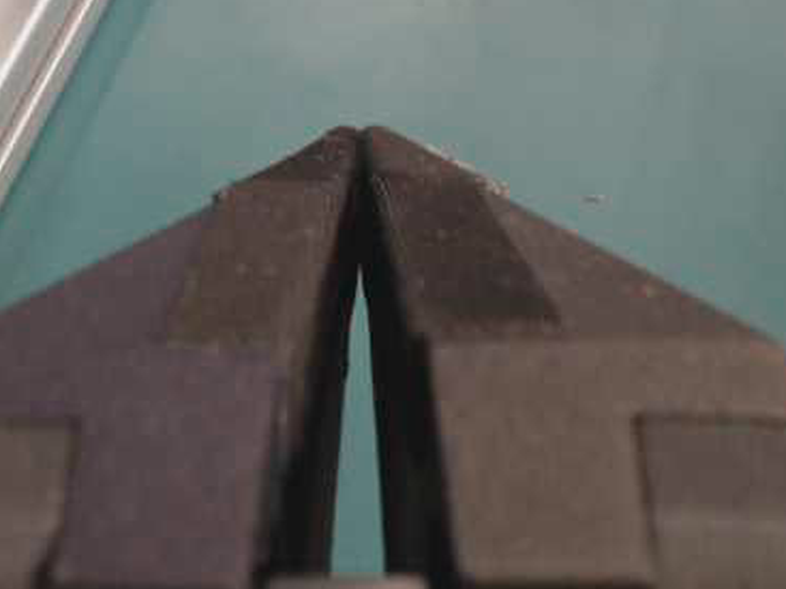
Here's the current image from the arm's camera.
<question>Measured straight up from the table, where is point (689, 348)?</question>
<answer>Around 7.0 inches.</answer>
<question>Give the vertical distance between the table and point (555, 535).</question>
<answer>Around 7.2 inches.</answer>
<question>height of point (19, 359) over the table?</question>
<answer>Around 6.8 inches.</answer>
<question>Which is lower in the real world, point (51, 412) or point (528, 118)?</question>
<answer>Point (528, 118).</answer>
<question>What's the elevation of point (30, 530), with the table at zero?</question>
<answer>Around 7.2 inches.</answer>
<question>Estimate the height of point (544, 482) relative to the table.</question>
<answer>Around 7.2 inches.</answer>
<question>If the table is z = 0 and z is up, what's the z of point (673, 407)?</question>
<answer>Around 7.1 inches.</answer>
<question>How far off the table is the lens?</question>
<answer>Around 9.5 inches.</answer>
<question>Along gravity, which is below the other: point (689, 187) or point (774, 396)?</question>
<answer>Point (689, 187).</answer>
